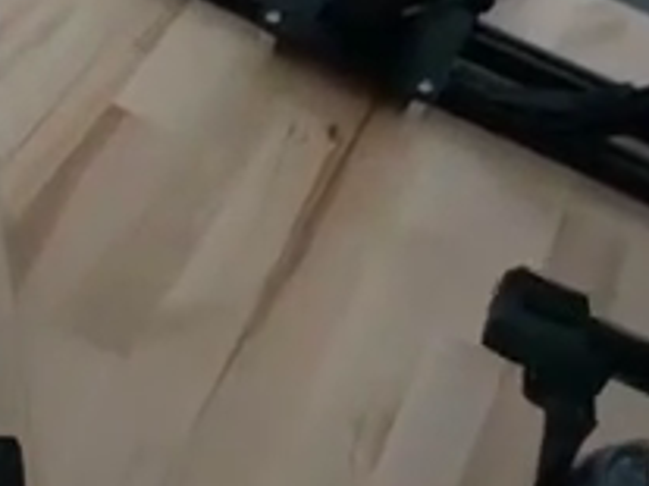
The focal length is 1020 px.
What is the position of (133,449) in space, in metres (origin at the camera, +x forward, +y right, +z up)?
(0.489, -0.095, -0.102)

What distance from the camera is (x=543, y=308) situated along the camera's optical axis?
1.249 ft

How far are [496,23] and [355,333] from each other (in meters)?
0.29

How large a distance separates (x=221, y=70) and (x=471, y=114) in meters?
0.17

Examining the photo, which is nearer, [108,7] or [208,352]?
[208,352]

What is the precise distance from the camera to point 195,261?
1.855 feet

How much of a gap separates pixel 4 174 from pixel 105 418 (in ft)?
0.54

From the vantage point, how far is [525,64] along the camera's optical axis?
712mm

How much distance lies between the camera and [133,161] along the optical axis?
59.7 cm

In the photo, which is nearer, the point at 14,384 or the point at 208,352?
the point at 14,384

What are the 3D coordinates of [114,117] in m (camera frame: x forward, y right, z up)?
(0.614, -0.128, 0.075)

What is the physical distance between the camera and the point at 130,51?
0.65 meters

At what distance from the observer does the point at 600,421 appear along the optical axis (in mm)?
565

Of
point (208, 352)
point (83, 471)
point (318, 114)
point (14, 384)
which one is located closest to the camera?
point (14, 384)

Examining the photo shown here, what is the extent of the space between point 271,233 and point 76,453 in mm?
177

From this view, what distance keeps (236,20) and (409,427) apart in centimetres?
30.9

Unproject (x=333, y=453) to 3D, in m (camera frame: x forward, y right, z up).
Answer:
(0.516, 0.004, -0.108)

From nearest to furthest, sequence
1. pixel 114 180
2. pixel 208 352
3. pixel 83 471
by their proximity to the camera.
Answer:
pixel 83 471 → pixel 208 352 → pixel 114 180

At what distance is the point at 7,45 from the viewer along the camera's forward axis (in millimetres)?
629

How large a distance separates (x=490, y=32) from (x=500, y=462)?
0.32 m

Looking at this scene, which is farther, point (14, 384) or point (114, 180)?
point (114, 180)

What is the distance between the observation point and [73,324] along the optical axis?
52.2cm

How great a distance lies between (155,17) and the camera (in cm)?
67.4
